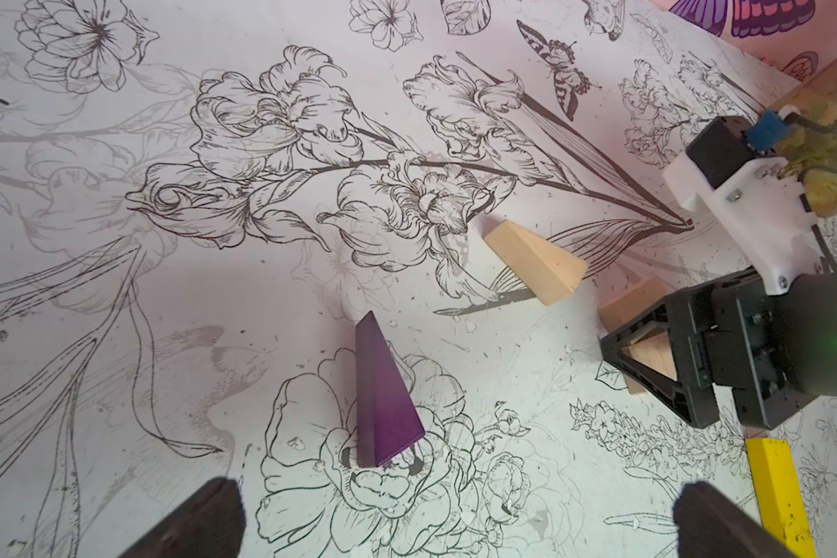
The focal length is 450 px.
For alignment with the purple wedge near (388, 406), what lateral step should the arm take? Left: 1.3 inches
I need the approach-axis distance from the fingertips to the purple wedge near (388, 406). 3.4 inches
